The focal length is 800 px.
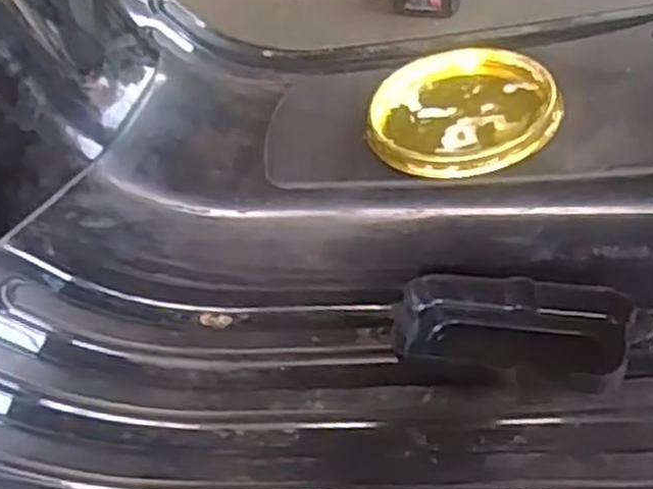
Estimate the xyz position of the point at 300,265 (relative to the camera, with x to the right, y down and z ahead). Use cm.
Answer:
(-1.1, 1.0, 43.8)

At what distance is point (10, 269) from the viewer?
439 millimetres

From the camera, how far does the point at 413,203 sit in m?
0.407

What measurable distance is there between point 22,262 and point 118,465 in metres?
0.124

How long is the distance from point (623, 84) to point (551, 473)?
203 millimetres

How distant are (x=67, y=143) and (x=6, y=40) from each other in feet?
0.188

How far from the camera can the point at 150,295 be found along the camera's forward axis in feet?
1.529

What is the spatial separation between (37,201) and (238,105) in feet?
0.388

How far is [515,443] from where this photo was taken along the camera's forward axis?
0.353 m

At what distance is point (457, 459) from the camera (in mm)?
359

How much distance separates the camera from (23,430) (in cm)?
39.1

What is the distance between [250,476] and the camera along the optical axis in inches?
14.85

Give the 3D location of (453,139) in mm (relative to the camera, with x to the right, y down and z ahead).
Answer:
(67, -54, 405)

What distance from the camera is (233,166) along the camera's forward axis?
0.438 m

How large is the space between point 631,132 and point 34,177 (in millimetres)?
300

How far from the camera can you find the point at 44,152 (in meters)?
0.419

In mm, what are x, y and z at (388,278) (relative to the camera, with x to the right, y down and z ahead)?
(35, 17, 424)

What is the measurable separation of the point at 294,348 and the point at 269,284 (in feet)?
0.133
